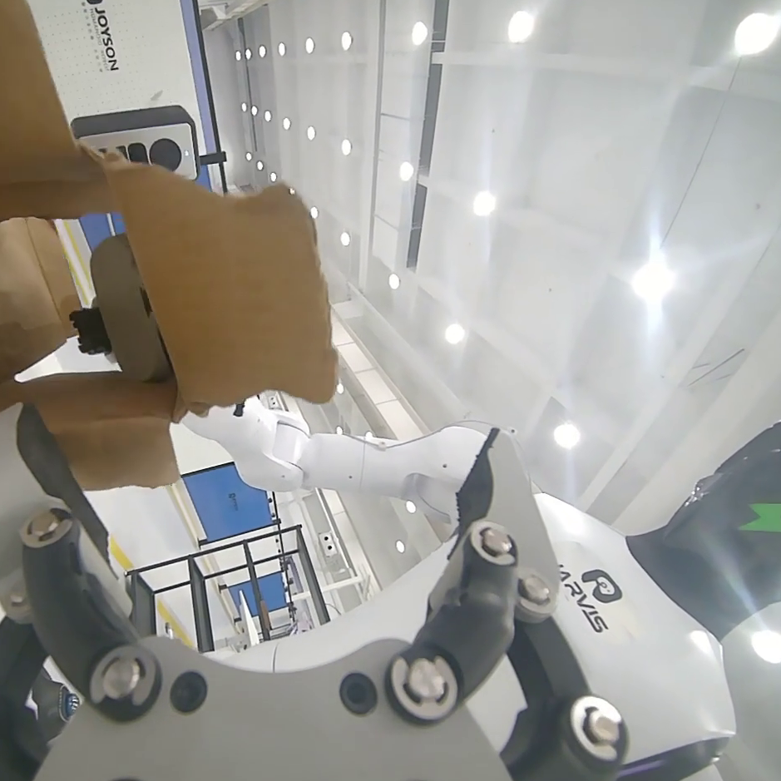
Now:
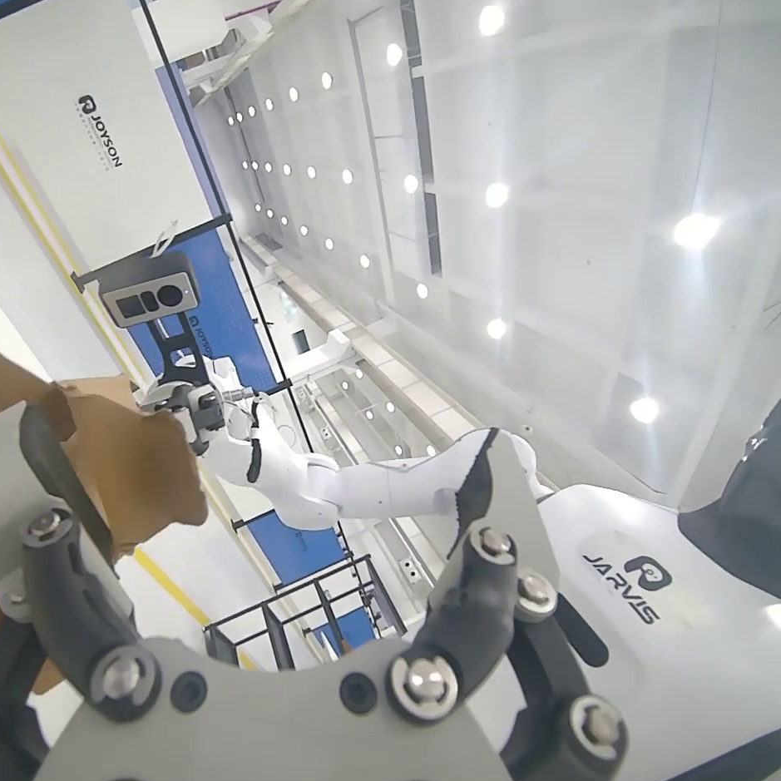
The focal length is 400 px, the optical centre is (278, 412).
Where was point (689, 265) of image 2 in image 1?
[640, 311]
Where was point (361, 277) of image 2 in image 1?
[338, 254]
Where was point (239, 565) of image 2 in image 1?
[169, 515]
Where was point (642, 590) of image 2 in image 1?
[595, 601]
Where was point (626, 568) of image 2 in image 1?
[583, 578]
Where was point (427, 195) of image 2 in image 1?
[418, 187]
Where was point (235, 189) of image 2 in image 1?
[229, 130]
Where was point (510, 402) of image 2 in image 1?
[450, 405]
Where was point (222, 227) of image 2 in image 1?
[214, 165]
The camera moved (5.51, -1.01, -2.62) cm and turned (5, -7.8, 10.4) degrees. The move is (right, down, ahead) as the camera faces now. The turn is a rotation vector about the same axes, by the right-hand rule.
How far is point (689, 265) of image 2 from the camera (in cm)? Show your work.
Match in image 1: (640, 311)
Lens distortion: too large to triangulate
Depth: about 293.5 cm
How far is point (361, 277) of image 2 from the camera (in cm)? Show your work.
Match in image 1: (338, 254)
Lens distortion: small
With the camera's turn undone = (338, 254) rotated by (-5, 7.8, -10.4) degrees = (365, 277)
Parallax in x = 365 - 361 = 4 px, too small to triangulate
Depth: about 692.2 cm
